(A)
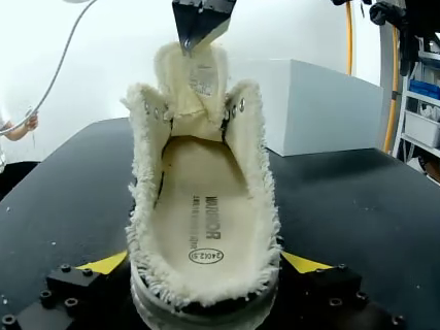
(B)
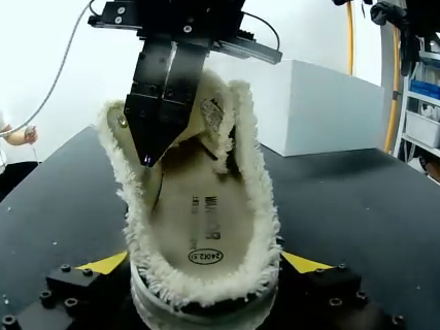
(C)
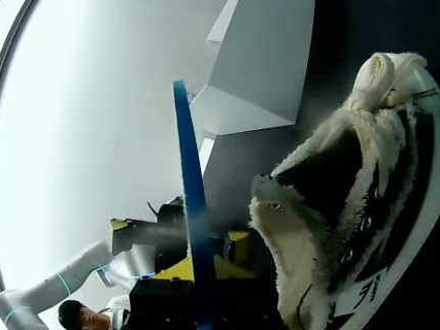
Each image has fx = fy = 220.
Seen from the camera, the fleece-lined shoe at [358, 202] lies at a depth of 8 cm.
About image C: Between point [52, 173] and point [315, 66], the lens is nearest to point [315, 66].
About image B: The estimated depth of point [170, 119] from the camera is 14 cm.
